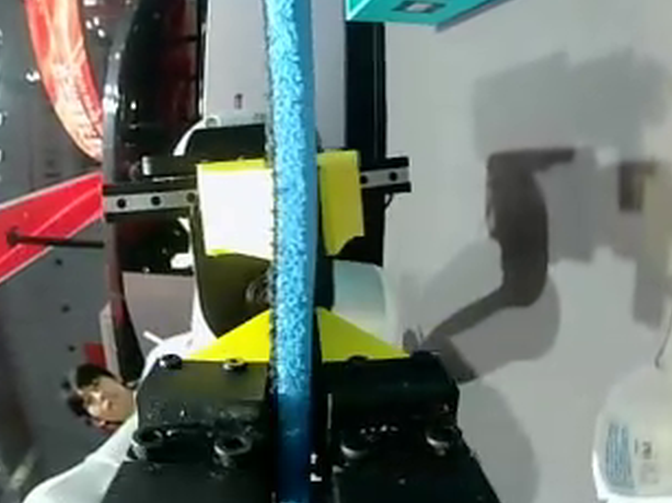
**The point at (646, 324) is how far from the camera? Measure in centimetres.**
29.9 cm

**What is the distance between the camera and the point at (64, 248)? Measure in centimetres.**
595.7 cm

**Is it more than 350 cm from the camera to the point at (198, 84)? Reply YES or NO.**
NO

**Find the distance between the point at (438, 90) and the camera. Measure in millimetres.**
651 mm

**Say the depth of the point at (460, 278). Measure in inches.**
24.9 in

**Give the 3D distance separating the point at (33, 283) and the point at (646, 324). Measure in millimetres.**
6854 mm

